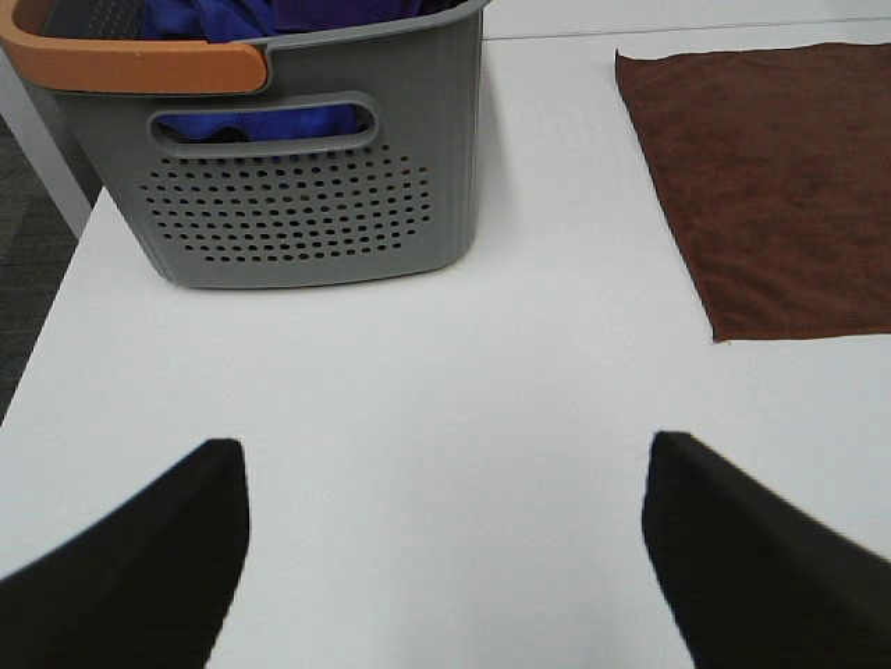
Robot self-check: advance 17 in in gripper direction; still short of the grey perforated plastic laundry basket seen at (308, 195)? Nope
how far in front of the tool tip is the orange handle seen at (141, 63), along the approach 9.6 in
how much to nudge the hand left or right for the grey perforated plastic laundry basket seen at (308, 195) Left 3.0 in
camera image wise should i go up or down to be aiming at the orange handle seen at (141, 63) Up
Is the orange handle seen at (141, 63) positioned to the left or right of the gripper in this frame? Left
